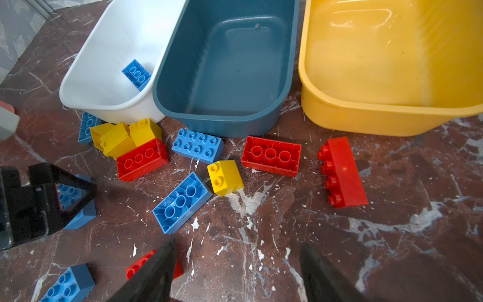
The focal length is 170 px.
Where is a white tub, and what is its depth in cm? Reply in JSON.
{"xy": [112, 110], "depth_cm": 22.0}
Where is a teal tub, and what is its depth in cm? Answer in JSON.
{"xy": [216, 122], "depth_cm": 18.8}
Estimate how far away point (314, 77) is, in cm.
23.8
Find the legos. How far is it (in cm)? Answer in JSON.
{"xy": [198, 145], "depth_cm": 22.5}
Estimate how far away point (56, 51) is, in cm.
42.3
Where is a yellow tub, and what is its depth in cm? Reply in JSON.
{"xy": [365, 122], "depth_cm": 17.1}
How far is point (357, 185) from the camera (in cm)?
15.8
